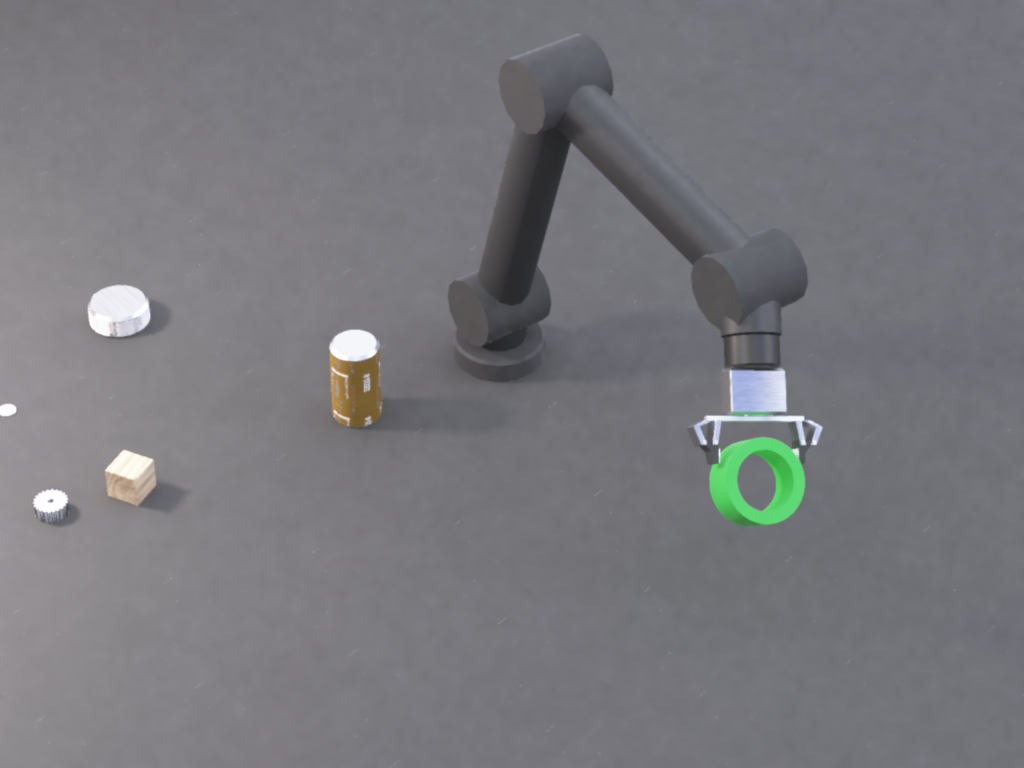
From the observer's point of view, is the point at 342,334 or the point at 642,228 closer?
the point at 342,334

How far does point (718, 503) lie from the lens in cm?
305.6

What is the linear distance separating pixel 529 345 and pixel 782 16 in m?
1.048

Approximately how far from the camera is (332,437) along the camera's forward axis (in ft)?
11.063

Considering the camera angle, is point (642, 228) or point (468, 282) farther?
point (642, 228)

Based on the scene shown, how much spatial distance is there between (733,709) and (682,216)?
600 mm

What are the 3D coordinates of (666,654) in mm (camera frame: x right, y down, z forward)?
(188, 330, 3058)

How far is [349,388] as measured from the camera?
3341 mm

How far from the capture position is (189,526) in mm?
3231

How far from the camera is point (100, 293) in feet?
11.680

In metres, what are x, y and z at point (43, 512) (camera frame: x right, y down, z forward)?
(-0.602, 0.165, 3.227)

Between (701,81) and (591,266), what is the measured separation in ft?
1.791

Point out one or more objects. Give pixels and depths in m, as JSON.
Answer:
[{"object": "can", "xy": [355, 378], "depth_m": 3.330}]

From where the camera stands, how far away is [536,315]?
3.446 m

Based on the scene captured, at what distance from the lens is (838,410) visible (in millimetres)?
3426

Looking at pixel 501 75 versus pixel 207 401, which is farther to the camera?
pixel 207 401

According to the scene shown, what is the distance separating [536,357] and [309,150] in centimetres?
65.1

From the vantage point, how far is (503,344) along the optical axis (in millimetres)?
3457
